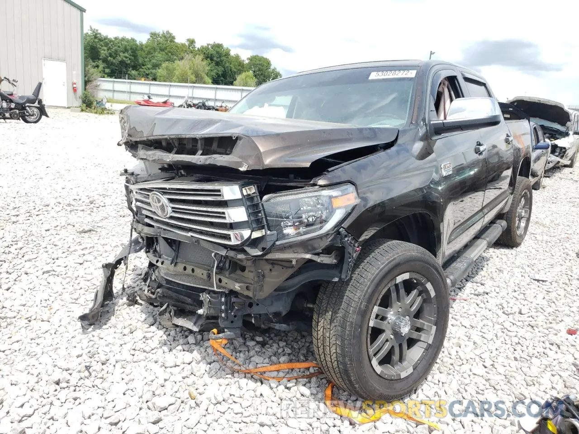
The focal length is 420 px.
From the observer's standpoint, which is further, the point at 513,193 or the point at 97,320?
the point at 513,193

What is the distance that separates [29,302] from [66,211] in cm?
252

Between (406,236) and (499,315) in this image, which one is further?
(499,315)

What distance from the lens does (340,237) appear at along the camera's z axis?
206cm

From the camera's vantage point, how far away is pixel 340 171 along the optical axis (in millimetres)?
2125

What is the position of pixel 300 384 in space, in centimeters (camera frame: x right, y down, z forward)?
(7, 105, 261)

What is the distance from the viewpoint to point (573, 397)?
7.96ft

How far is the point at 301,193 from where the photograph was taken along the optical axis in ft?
6.66

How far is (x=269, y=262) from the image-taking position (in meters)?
2.08

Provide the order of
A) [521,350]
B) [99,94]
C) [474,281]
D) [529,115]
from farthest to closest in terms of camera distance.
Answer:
[99,94] → [529,115] → [474,281] → [521,350]

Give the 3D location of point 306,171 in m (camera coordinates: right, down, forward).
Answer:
(0.09, -0.24, 2.18)

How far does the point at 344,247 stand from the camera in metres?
2.10

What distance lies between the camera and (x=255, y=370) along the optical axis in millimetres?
2680

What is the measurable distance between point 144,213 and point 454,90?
2833 millimetres

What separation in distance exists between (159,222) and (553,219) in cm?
701

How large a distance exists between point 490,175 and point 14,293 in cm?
424

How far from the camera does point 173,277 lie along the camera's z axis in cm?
264

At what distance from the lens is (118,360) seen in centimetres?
277

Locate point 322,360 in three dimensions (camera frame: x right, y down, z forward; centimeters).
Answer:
(18, 80, 231)

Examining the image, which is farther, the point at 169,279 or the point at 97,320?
the point at 97,320

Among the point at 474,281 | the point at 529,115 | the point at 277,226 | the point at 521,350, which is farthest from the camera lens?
the point at 529,115

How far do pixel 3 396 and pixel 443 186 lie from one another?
2.96 metres

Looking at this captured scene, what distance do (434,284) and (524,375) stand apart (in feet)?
3.06
